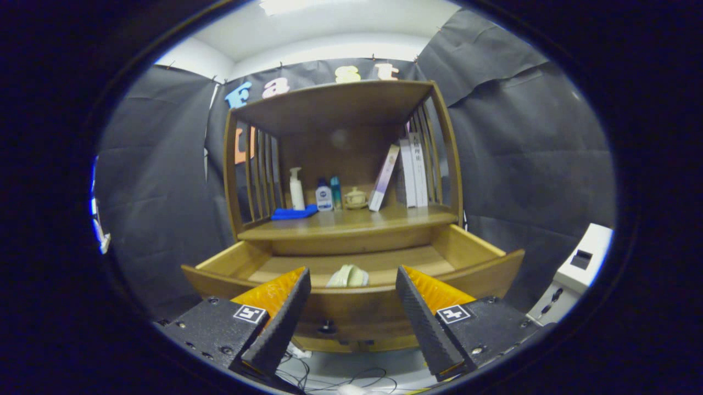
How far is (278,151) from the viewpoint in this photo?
66.3 centimetres

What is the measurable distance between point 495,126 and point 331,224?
92.8 cm

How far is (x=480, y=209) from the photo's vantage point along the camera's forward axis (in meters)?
0.823

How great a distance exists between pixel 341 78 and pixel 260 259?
144.7cm

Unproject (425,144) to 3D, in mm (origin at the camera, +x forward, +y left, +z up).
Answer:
(488, -211, 196)

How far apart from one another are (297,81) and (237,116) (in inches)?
40.57

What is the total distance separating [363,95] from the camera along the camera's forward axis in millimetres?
404

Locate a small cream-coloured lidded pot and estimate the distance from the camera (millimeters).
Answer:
(356, 198), 623 millimeters

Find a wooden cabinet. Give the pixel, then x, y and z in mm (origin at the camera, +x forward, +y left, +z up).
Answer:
(341, 137), at (678, 61, 291)

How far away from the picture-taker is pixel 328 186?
695 mm

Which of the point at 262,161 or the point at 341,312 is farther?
the point at 262,161

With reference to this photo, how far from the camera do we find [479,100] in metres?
0.632

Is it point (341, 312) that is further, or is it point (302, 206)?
point (302, 206)

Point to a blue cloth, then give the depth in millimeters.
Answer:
[294,213], 564 millimeters

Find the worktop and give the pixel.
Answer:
(351, 222)

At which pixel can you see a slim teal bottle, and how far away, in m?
(335, 192), 0.669 m

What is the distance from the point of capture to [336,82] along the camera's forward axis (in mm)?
1058

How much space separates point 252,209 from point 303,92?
1.310ft

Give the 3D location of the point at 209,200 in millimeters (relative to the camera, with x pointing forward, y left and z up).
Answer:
(915, 1031, -7)

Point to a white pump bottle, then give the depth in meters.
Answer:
[296, 189], 0.624 meters

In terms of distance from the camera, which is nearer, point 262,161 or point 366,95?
point 366,95

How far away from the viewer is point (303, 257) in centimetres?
46.2

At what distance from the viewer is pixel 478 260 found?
0.231 m
